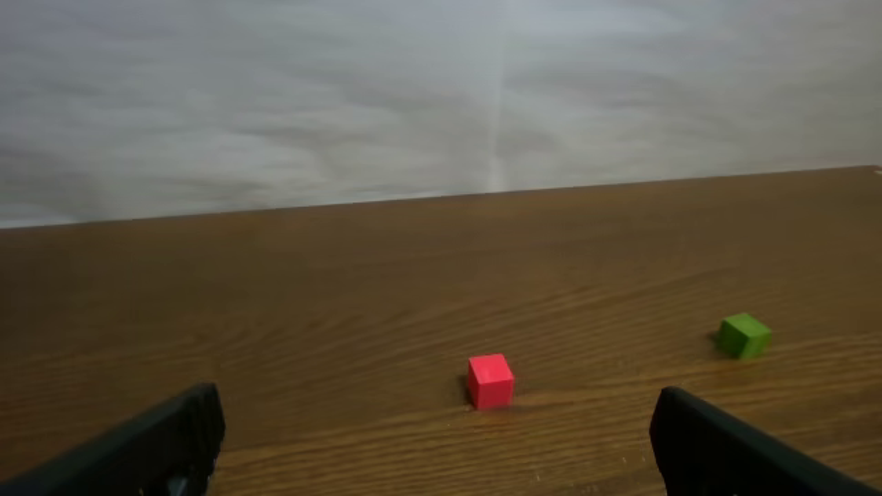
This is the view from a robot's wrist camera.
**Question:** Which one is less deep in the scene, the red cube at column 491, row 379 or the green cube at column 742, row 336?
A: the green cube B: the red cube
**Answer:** B: the red cube

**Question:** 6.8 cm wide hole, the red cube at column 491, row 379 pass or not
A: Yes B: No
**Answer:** A: Yes

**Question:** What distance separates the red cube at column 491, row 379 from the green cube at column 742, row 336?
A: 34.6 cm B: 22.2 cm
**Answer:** B: 22.2 cm

